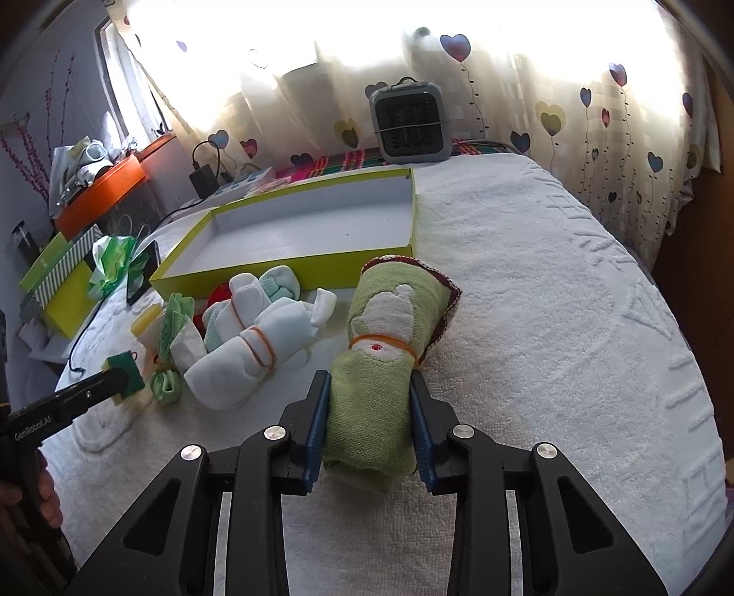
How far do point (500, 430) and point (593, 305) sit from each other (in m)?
0.12

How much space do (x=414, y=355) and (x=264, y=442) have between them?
71 millimetres

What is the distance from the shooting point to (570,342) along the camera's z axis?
137 millimetres

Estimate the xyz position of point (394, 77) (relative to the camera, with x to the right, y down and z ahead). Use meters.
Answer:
(0.054, -0.415, 0.382)

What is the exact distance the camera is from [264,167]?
21.73 inches

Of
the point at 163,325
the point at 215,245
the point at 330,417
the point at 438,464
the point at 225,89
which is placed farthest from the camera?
the point at 225,89

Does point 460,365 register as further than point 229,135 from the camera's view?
No

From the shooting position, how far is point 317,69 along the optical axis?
396mm

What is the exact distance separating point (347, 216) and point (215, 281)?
0.15 meters

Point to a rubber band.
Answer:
[382,339]

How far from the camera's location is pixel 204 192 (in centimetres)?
49.7

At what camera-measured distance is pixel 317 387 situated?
0.10 meters

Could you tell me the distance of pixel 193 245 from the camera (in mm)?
310

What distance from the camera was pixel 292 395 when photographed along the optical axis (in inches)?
6.26

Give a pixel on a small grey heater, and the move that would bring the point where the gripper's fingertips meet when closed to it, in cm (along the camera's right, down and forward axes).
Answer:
(406, 124), offset (6.1, -30.7, 22.2)

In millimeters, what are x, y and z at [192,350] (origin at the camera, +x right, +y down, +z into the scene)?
(-112, 27, 158)

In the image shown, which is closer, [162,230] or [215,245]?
[215,245]

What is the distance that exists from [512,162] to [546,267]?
235 millimetres

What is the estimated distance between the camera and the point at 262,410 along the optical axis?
0.16m
